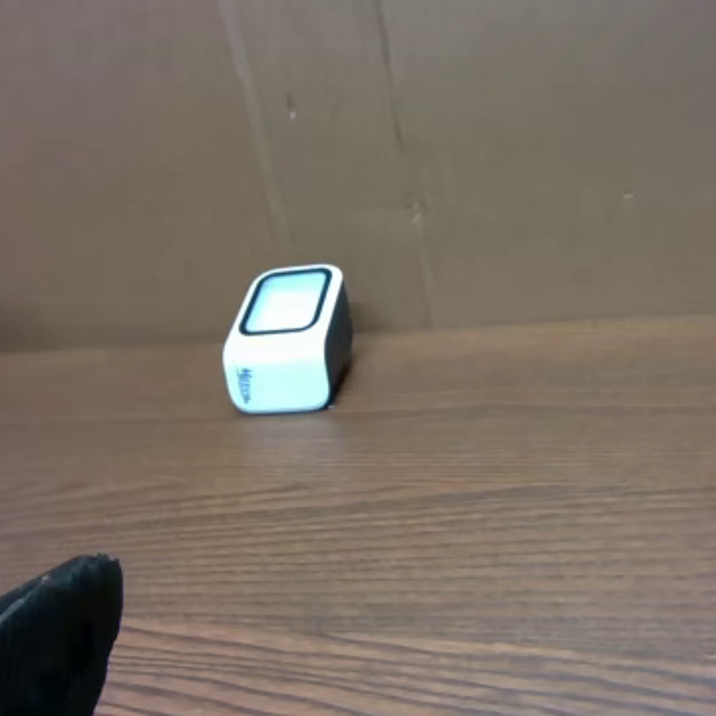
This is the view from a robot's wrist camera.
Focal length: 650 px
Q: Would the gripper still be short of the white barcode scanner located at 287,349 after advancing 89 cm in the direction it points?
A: no
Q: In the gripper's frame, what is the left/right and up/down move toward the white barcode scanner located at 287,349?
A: Go 11.6 cm left and 13.8 cm down.
